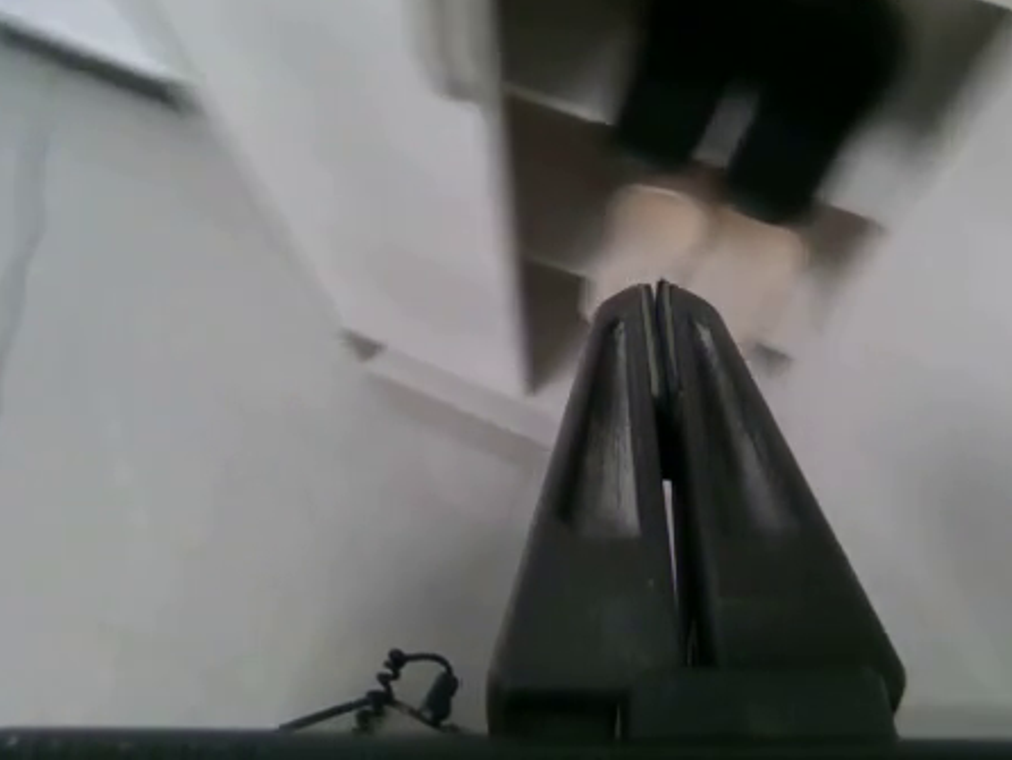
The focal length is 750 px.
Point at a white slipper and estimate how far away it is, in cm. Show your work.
Pixel: (659, 223)
Opposite edges: (603, 245), (688, 272)
Apparent size = √((688 - 603)² + (272 - 245)²) = 89 px
Real size ≈ 9.1 cm
Depth = focal length · real size / apparent size = 750 · 9.1 / 89 = 76.7 cm
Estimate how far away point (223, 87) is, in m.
0.498
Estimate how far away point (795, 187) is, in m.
0.536
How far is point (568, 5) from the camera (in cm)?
59.7
